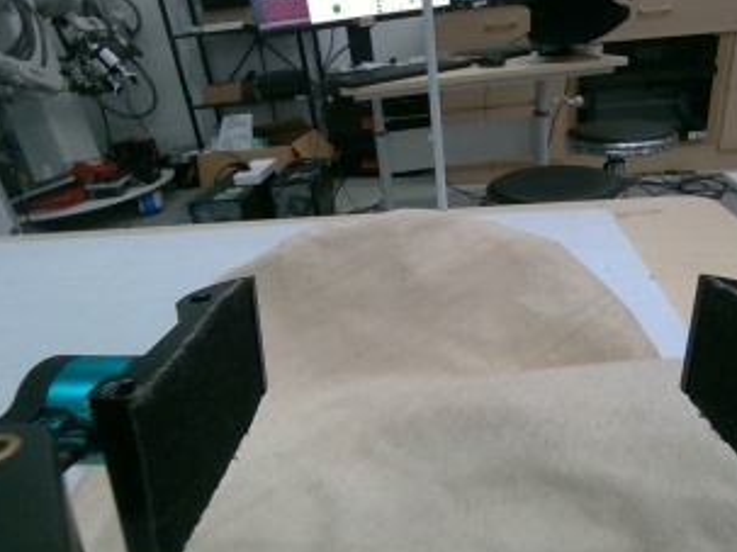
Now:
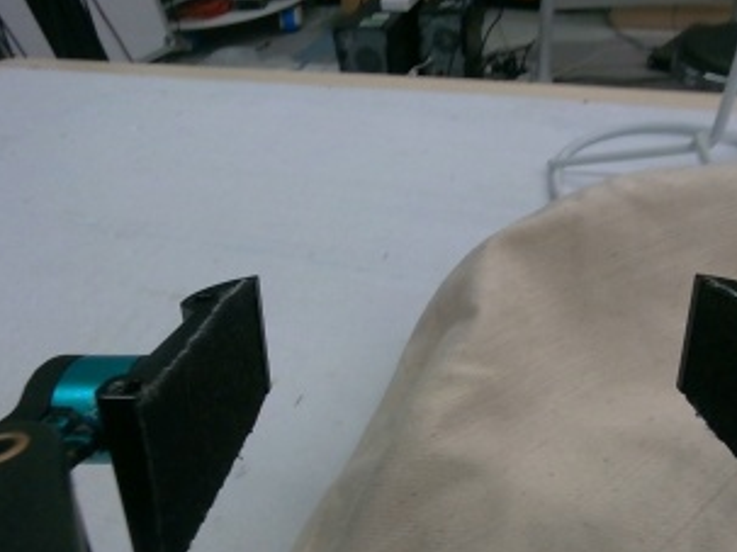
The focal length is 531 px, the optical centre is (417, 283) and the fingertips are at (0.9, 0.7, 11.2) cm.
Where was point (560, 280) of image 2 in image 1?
[275, 303]
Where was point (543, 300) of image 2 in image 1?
[266, 318]
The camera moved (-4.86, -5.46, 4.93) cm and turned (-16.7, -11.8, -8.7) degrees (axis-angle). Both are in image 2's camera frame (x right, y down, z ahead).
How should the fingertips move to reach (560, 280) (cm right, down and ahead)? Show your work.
Match in image 1: (275, 303)
Lens distortion: small
With the camera's turn undone = (275, 303) rotated by (16.7, 11.8, 8.7) degrees = (395, 133)
Shift in x = 395 - 560 = -165 px
Pixels from centre = 395 - 417 = -22 px
Depth = (focal length × move right - pixels from centre × move ahead) / shift = (531 × (-4.86) - (-22) × 4.93) / (-165) = (-2580.66 - (-108.46)) / (-165) = -2472.2 / (-165) = 15.0 cm
Right of the camera = (x - centre x) × depth / focal length = (560 - 417) × 15.0 / 531 = 4.0 cm
Down from the camera = (y - centre y) × depth / focal length = (280 - 283) × 15.0 / 531 = -0.1 cm
From the fingertips = (right, down, depth) - fingertips = (4.0, -0.1, 15.0) - (0.9, 0.7, 11.2) = (3.1, -0.8, 3.8) cm
Between the fingers? no
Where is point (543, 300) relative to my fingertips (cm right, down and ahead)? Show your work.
Match in image 1: (266, 318)
Lens distortion: small
With the camera's turn undone = (266, 318) rotated by (16.7, 11.8, 8.7) degrees = (385, 148)
Shift in x = 385 - 543 = -158 px
Pixels from centre = 385 - 417 = -32 px
Depth = (focal length × move right - pixels from centre × move ahead) / shift = (531 × (-4.86) - (-32) × 4.93) / (-158) = (-2580.66 - (-157.76)) / (-158) = -2422.9 / (-158) = 15.3 cm
Right of the camera = (x - centre x) × depth / focal length = (543 - 417) × 15.3 / 531 = 3.6 cm
Down from the camera = (y - centre y) × depth / focal length = (300 - 283) × 15.3 / 531 = 0.5 cm
From the fingertips = (right, down, depth) - fingertips = (3.6, 0.5, 15.3) - (0.9, 0.7, 11.2) = (2.7, -0.2, 4.1) cm
Between the fingers? no
